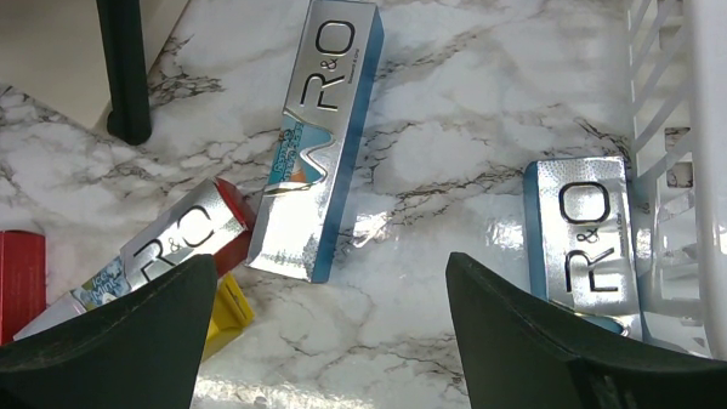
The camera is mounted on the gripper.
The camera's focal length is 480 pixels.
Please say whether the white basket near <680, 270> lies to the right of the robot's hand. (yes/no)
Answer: Yes
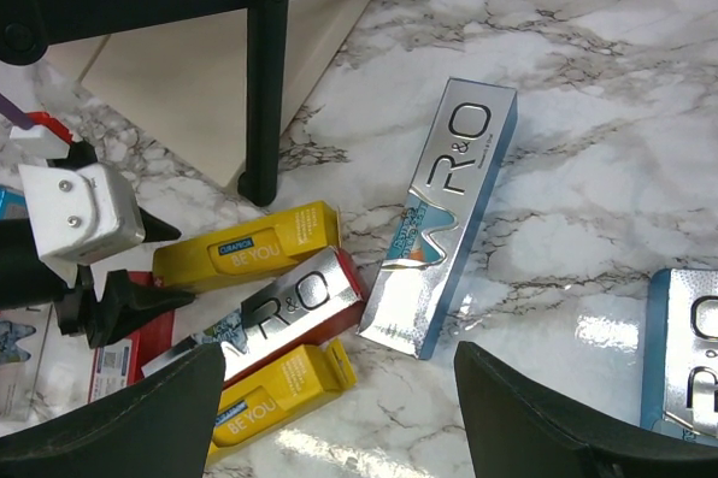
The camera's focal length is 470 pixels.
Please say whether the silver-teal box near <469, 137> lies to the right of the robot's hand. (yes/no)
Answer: Yes
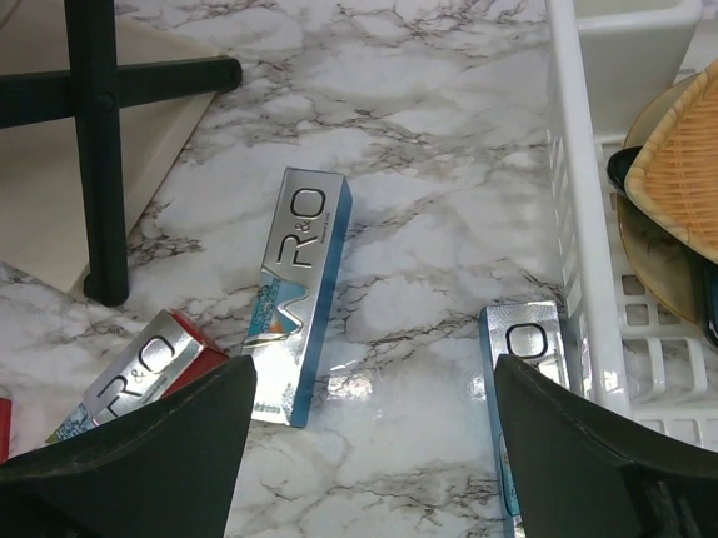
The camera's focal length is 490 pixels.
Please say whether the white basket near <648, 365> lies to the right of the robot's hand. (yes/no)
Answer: Yes
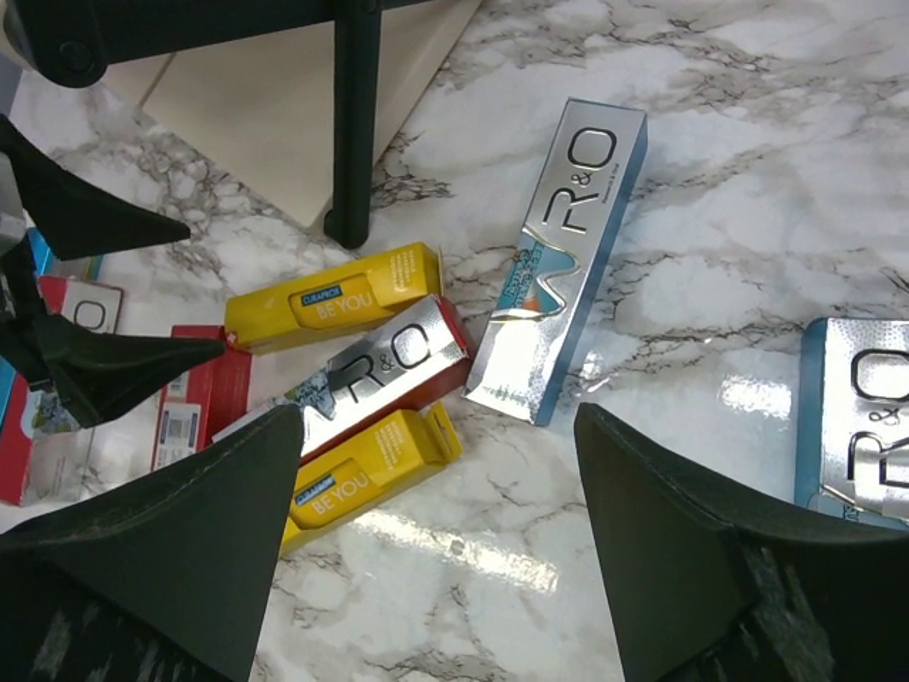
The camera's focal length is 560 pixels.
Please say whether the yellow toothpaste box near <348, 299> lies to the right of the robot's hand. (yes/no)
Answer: No
